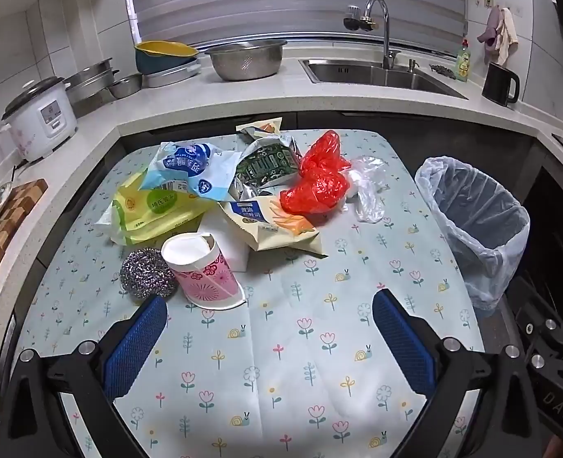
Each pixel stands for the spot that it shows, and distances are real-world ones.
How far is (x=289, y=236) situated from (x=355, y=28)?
82.6 cm

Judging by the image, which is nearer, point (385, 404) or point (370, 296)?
point (385, 404)

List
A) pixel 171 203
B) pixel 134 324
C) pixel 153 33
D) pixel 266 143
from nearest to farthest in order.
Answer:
1. pixel 134 324
2. pixel 171 203
3. pixel 266 143
4. pixel 153 33

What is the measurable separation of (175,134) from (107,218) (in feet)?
1.208

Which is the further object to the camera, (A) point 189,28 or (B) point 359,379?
(A) point 189,28

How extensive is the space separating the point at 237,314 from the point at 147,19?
1285 mm

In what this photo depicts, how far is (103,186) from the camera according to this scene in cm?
48.1

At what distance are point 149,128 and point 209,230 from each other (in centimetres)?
45.3

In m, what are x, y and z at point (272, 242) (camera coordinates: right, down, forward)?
(-0.009, 0.014, 0.265)

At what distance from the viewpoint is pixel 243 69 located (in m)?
0.649

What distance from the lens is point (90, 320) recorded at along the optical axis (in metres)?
0.257

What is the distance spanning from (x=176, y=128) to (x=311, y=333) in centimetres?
58.5

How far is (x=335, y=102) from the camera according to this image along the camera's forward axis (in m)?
0.559

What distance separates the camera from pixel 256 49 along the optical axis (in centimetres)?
59.7

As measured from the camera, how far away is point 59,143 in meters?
0.521

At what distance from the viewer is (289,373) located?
0.222 m

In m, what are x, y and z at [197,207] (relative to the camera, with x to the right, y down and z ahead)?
(-0.113, -0.028, 0.328)

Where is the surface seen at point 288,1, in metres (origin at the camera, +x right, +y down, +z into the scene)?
(0.050, -0.974, 0.758)

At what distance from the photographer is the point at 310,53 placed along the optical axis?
909mm

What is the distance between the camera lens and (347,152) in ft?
1.572

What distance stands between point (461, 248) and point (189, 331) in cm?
39.3

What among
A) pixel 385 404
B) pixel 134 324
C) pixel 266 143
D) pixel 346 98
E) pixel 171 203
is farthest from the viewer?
pixel 346 98

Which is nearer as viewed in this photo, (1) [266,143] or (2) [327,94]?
(1) [266,143]
